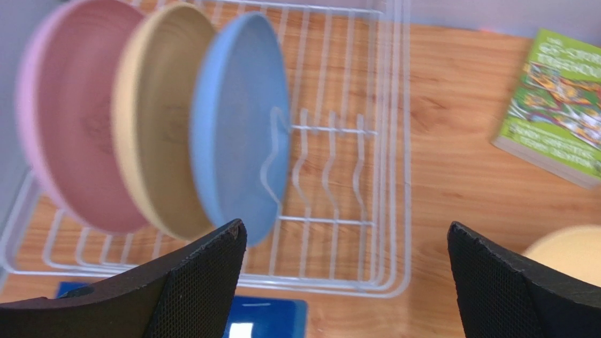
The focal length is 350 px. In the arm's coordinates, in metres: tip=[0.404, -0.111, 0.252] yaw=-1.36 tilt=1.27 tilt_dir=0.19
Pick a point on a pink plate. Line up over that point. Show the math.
Pink plate: at (70, 62)
Where the gripper would land: (331, 289)
Gap right in the picture ≈ -0.205 m
Gap up in the picture ≈ 0.144 m
Picture right, in the arm's axes = (cos(yaw), sin(yaw)) = (cos(-1.36), sin(-1.36)) = (0.209, -0.978)
Picture up, in the arm's axes = (-sin(yaw), cos(yaw)) = (0.978, 0.209)
Move = gap right · picture right + gap up · picture up = -0.205 · (0.209, -0.978) + 0.144 · (0.978, 0.209) = (0.098, 0.231) m
New position = tip + move = (0.404, -0.111) + (0.098, 0.231) = (0.502, 0.120) m
Distance to move = √(0.098² + 0.231²) = 0.251 m
Lined up before the move (within 0.02 m)? 0.251 ≥ 0.02, so no
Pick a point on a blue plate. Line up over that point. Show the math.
Blue plate: at (241, 112)
Where the gripper would land: (331, 289)
Gap right in the picture ≈ -0.083 m
Gap up in the picture ≈ 0.130 m
Picture right, in the arm's axes = (cos(yaw), sin(yaw)) = (cos(-1.36), sin(-1.36)) = (0.209, -0.978)
Picture up, in the arm's axes = (-sin(yaw), cos(yaw)) = (0.978, 0.209)
Move = gap right · picture right + gap up · picture up = -0.083 · (0.209, -0.978) + 0.130 · (0.978, 0.209) = (0.110, 0.108) m
New position = tip + move = (0.404, -0.111) + (0.110, 0.108) = (0.514, -0.003) m
Distance to move = √(0.110² + 0.108²) = 0.154 m
Lined up before the move (within 0.02 m)? 0.154 ≥ 0.02, so no
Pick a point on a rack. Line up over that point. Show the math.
Rack: at (334, 250)
Where the gripper would land: (331, 289)
Gap right in the picture ≈ 0.002 m
Gap up in the picture ≈ 0.042 m
Picture right, in the arm's axes = (cos(yaw), sin(yaw)) = (cos(-1.36), sin(-1.36)) = (0.209, -0.978)
Picture up, in the arm's axes = (-sin(yaw), cos(yaw)) = (0.978, 0.209)
Move = gap right · picture right + gap up · picture up = 0.002 · (0.209, -0.978) + 0.042 · (0.978, 0.209) = (0.041, 0.007) m
New position = tip + move = (0.404, -0.111) + (0.041, 0.007) = (0.445, -0.104) m
Distance to move = √(0.041² + 0.007²) = 0.042 m
Lined up before the move (within 0.02 m)? 0.042 ≥ 0.02, so no
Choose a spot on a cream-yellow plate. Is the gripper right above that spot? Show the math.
Cream-yellow plate: at (169, 41)
Where the gripper would land: (331, 289)
Gap right in the picture ≈ -0.140 m
Gap up in the picture ≈ 0.176 m
Picture right, in the arm's axes = (cos(yaw), sin(yaw)) = (cos(-1.36), sin(-1.36)) = (0.209, -0.978)
Picture up, in the arm's axes = (-sin(yaw), cos(yaw)) = (0.978, 0.209)
Move = gap right · picture right + gap up · picture up = -0.140 · (0.209, -0.978) + 0.176 · (0.978, 0.209) = (0.143, 0.174) m
New position = tip + move = (0.404, -0.111) + (0.143, 0.174) = (0.547, 0.063) m
Distance to move = √(0.143² + 0.174²) = 0.225 m
Lined up (within 0.02 m)? 0.225 ≥ 0.02, so no
